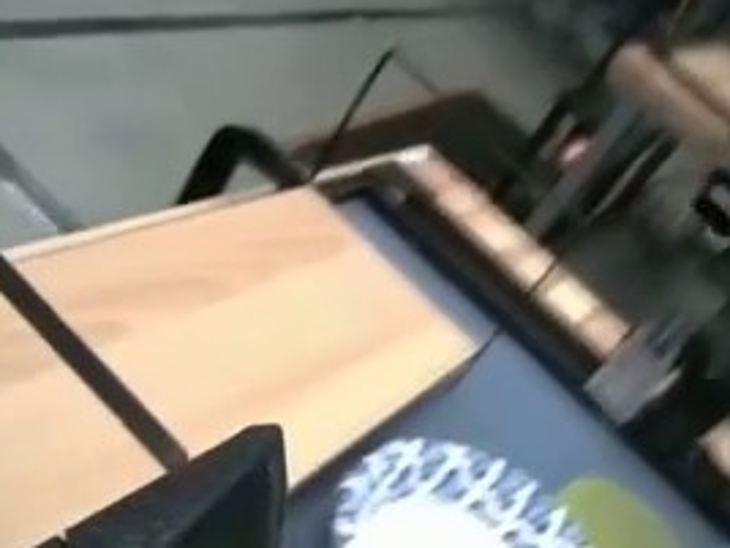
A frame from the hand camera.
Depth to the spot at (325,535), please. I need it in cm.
56.6
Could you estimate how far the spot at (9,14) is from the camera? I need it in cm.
240.9
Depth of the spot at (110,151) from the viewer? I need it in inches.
87.3
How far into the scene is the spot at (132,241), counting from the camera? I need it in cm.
62.0
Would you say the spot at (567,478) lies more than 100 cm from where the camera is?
no
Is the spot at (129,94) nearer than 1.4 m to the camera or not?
no
